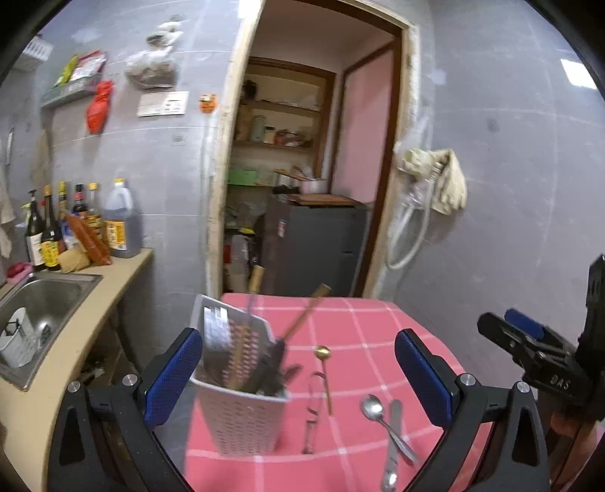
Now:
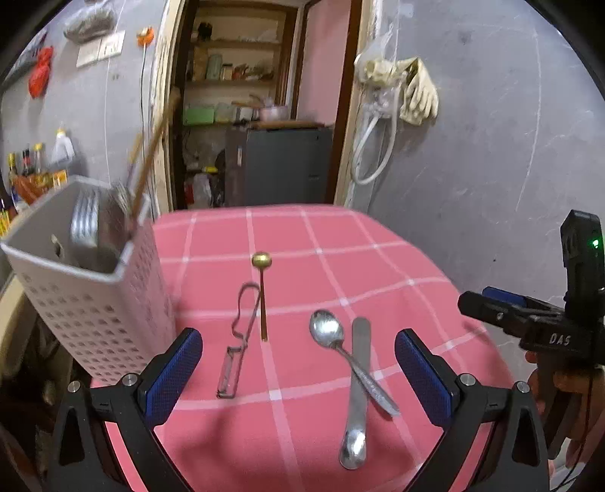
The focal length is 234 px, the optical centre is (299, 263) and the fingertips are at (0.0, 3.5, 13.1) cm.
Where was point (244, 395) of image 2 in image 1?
[321, 451]
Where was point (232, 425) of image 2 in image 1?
[314, 471]
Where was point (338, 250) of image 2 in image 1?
[379, 344]
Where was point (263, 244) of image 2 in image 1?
[322, 337]
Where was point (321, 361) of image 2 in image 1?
[369, 428]
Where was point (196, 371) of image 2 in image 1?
[283, 435]
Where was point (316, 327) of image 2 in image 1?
[366, 408]
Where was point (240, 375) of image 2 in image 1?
[316, 438]
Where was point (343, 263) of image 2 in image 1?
[383, 355]
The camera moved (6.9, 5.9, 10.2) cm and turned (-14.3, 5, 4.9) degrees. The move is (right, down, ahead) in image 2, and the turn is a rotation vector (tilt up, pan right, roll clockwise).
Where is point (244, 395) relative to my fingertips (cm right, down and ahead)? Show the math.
Match in image 1: (321, 451)
Lens distortion: too large to triangulate
Estimated depth ≈ 17.0 cm
Right of the camera ≈ -4.6 cm
Down from the camera ≈ 11.1 cm
From the fingertips = (right, down, depth) − fingertips = (-4.6, 11.1, 17.0) − (0.0, 3.5, 13.1) = (-4.6, 7.6, 3.9) cm
Between the fingers? no
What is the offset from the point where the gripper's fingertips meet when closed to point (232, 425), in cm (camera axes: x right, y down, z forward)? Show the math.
Match in image 1: (314, 471)
Lens distortion: too large to triangulate
Estimated depth ≈ 14.5 cm
Right of the camera ≈ -5.2 cm
Down from the camera ≈ 12.7 cm
From the fingertips = (right, down, depth) − fingertips = (-5.2, 12.7, 14.5) − (0.0, 3.5, 13.1) = (-5.2, 9.2, 1.4) cm
Between the fingers? no
